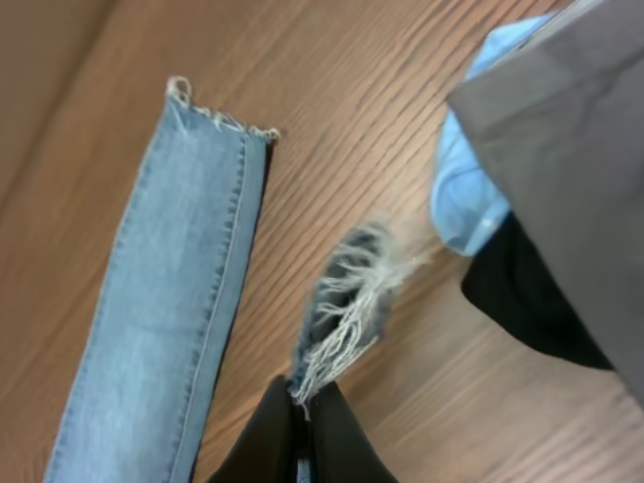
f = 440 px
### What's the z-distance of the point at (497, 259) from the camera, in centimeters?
It's 29.8 centimeters away.

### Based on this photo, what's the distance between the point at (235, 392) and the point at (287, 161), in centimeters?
22.7 centimeters

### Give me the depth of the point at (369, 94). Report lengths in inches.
Approximately 13.5 inches.

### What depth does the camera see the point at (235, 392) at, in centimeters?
Looks like 42.0 centimeters.

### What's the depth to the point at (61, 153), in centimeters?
Roughly 46.9 centimeters from the viewpoint.

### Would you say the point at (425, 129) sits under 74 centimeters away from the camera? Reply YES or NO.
YES

